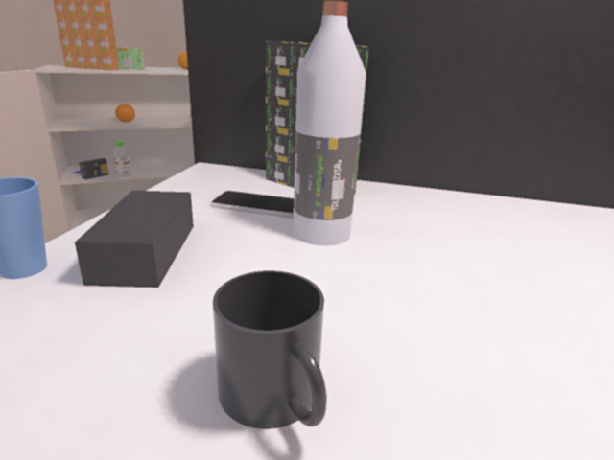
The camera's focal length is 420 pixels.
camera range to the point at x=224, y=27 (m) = 0.837
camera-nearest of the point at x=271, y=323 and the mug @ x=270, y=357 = mug @ x=270, y=357
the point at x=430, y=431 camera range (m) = 0.320
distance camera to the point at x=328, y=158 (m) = 0.549
